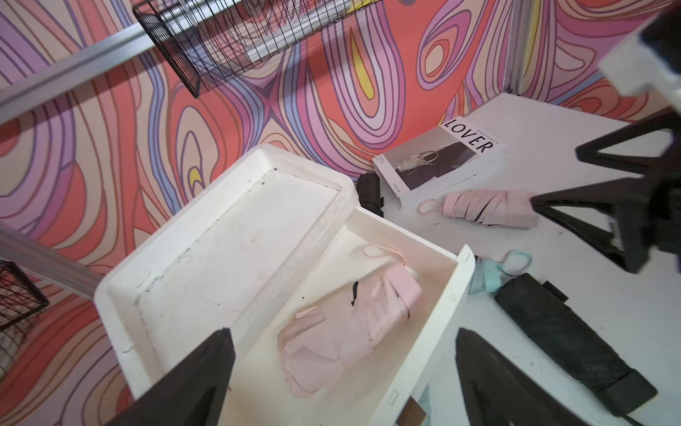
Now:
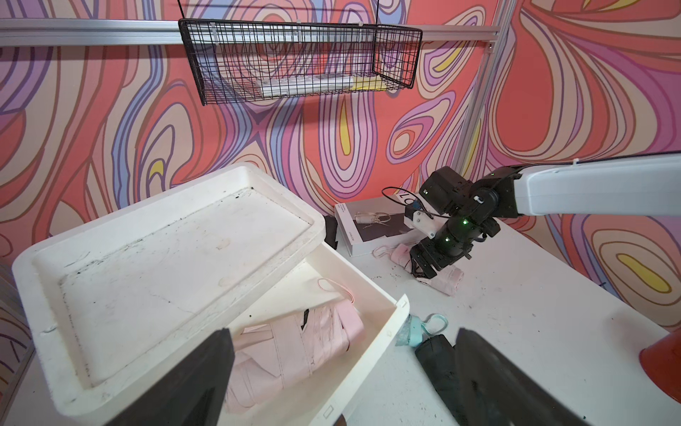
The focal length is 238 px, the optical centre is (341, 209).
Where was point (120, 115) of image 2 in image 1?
[145, 137]
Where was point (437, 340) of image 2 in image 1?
[521, 281]
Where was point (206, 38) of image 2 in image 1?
[183, 24]
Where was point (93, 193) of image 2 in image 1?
[154, 214]
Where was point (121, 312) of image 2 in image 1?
[183, 321]
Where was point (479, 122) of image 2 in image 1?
out of view
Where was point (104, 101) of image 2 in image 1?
[128, 129]
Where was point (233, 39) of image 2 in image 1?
[209, 12]
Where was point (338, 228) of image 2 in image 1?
[381, 183]
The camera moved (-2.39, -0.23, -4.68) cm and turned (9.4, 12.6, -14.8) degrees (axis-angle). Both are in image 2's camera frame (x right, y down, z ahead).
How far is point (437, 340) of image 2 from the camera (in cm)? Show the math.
Match in image 1: (521, 281)
Lens distortion: small, but non-square pixels can throw off triangulation
Estimated depth ~ 42.1 cm
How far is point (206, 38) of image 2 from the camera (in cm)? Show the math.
Match in image 1: (183, 24)
Lens distortion: small, but non-square pixels can throw off triangulation
Estimated depth ~ 39.8 cm
